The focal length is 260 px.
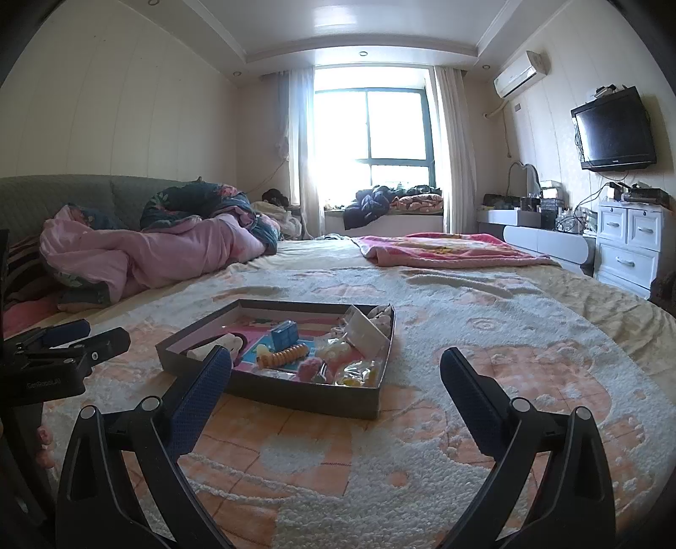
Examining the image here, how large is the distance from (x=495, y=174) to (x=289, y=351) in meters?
3.288

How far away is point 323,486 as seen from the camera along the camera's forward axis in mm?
139

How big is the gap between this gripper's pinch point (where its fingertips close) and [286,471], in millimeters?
119

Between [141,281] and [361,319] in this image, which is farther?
[141,281]

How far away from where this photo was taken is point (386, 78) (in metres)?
2.737

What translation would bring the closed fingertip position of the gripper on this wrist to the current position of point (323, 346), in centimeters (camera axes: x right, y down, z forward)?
(-1.6, 4.9, 19.0)

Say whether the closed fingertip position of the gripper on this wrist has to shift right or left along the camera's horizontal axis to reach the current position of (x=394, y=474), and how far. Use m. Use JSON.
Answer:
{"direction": "right", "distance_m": 0.043}

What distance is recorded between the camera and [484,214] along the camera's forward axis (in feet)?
8.265

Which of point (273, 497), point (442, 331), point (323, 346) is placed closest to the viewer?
point (273, 497)

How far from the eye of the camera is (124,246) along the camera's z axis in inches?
25.94

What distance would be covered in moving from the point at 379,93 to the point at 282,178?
1979 mm

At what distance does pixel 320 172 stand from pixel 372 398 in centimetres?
283.3

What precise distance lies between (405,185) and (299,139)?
1.507 meters

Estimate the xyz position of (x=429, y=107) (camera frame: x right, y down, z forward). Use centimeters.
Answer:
(134.9, -245.3, 296.7)

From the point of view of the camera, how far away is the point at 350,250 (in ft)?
4.243

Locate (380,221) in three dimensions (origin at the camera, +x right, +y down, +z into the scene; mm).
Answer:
(520, -639, 2887)

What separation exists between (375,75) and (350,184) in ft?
5.348

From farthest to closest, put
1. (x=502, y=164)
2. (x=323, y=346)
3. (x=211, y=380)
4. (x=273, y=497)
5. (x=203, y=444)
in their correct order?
(x=502, y=164)
(x=323, y=346)
(x=203, y=444)
(x=273, y=497)
(x=211, y=380)

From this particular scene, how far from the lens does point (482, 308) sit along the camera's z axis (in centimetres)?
46.0

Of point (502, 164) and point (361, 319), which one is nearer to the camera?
point (361, 319)

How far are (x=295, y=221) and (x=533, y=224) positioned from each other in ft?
7.561

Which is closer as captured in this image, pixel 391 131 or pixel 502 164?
pixel 502 164

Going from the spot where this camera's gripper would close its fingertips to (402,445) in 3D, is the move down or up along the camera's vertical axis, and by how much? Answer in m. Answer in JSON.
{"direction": "down", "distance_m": 0.103}

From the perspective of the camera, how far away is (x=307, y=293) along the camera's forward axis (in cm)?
64.0

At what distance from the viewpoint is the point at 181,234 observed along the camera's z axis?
2.806 feet

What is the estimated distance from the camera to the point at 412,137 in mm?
3178

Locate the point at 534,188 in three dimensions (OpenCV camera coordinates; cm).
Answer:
(202.3, -90.5, 194.7)
